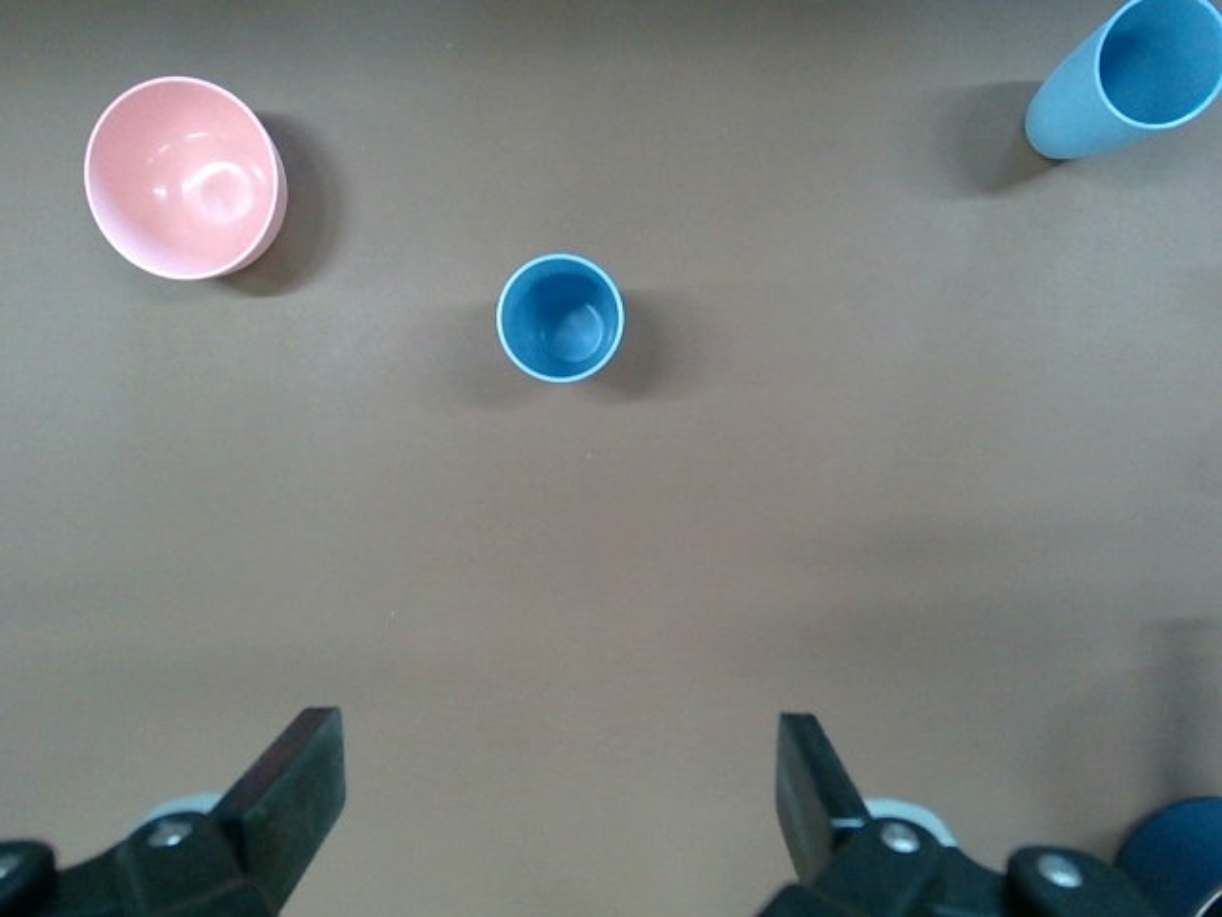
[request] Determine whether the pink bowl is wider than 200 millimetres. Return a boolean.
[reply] false
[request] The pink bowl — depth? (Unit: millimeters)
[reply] 543 millimetres from the camera.
